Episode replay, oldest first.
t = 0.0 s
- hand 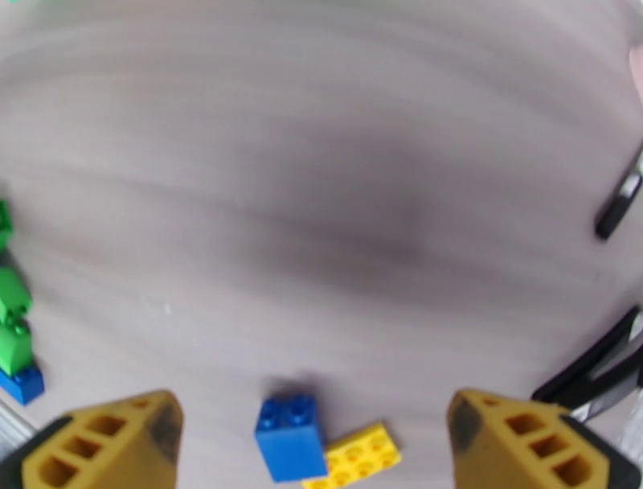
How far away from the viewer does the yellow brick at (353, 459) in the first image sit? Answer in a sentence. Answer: The yellow brick at (353, 459) in the first image sits about 16.9 centimeters away.
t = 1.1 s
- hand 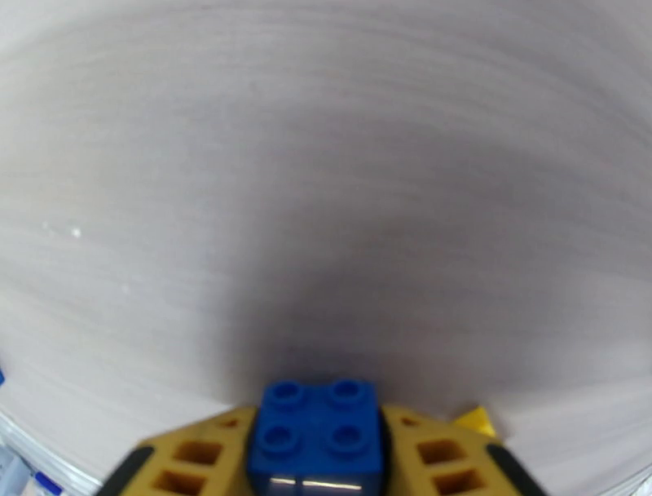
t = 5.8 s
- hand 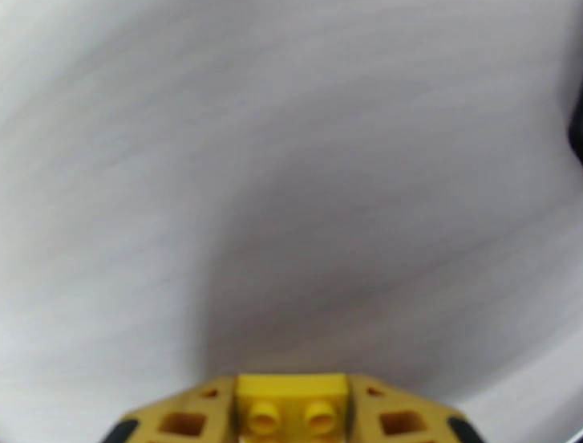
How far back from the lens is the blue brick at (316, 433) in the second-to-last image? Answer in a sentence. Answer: The camera is 7.3 centimeters from the blue brick at (316, 433) in the second-to-last image.
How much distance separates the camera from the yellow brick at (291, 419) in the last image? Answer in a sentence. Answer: It's 7.6 centimeters away.
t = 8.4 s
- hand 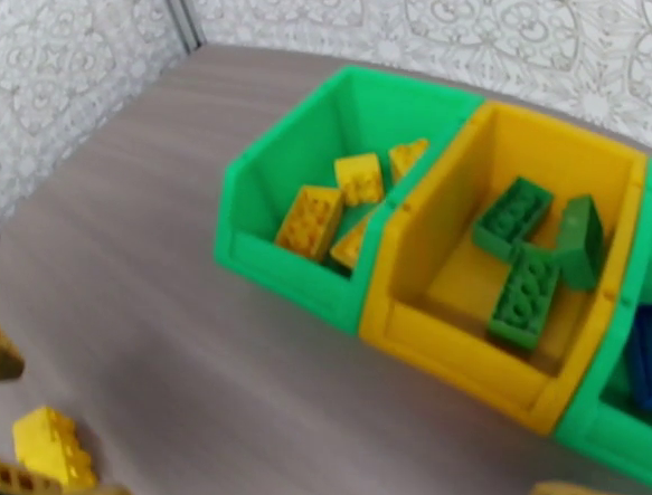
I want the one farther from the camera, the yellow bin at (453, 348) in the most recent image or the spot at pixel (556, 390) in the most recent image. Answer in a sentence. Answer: It's the yellow bin at (453, 348) in the most recent image.
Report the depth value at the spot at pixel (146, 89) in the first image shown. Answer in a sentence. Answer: That's 16.1 centimeters.
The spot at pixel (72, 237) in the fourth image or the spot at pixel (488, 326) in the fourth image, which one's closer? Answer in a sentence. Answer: That's the spot at pixel (488, 326) in the fourth image.
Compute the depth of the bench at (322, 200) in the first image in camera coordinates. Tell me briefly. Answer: Estimated at 16.8 centimeters.
